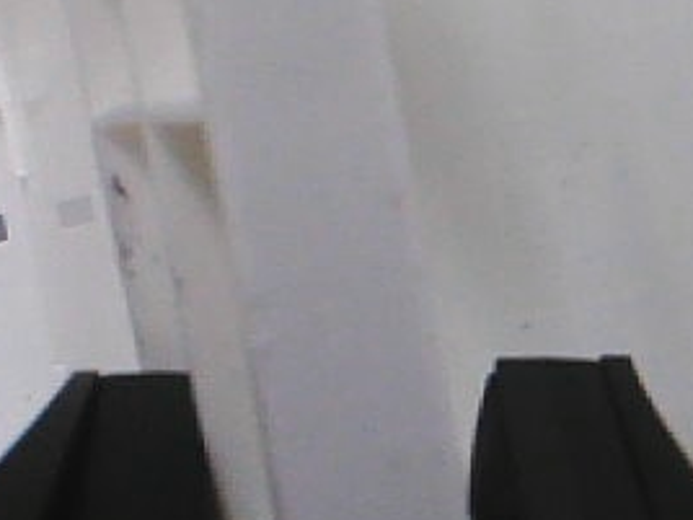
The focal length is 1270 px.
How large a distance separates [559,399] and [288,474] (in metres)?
0.024

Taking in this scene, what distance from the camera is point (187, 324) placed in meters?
0.111

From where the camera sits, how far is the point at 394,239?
8.8 cm

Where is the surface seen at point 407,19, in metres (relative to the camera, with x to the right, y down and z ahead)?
(0.016, -0.065, 0.338)

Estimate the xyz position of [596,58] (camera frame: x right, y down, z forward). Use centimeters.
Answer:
(7.1, -5.7, 35.9)

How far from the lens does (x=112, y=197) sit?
152 mm

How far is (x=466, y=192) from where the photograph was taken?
349 millimetres

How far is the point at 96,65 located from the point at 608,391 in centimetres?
7.3

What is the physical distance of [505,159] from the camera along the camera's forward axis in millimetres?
352

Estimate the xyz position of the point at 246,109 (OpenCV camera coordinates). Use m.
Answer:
(-0.007, -0.010, 0.084)

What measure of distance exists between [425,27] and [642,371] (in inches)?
4.61

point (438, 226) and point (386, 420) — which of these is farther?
point (438, 226)

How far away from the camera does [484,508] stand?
0.097m

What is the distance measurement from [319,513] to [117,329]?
0.642ft

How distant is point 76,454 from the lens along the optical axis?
0.328ft

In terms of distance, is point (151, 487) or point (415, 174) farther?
point (415, 174)

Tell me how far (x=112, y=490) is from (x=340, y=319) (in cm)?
2.3

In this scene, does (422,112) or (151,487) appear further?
(422,112)

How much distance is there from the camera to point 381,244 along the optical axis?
0.087 meters

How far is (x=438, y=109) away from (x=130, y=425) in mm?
249

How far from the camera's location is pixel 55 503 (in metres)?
0.092
